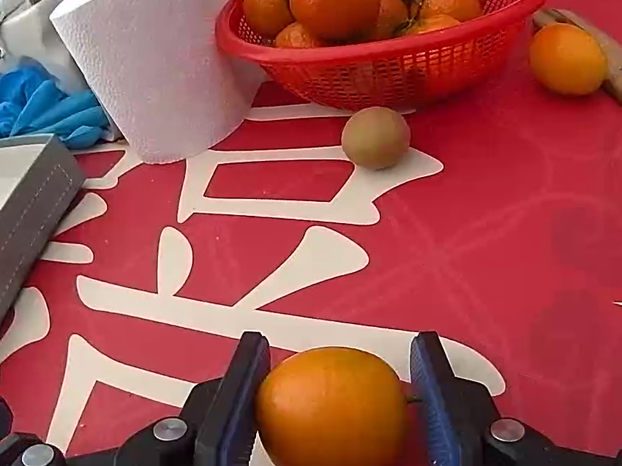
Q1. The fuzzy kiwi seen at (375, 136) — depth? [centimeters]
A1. Roughly 16.8 cm.

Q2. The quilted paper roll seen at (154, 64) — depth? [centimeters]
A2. Roughly 18.3 cm.

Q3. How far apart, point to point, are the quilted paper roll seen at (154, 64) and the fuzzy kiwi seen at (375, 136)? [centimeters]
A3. Just about 10.6 cm.

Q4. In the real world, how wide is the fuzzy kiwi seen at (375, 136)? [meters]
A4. I'd estimate 0.027 m.

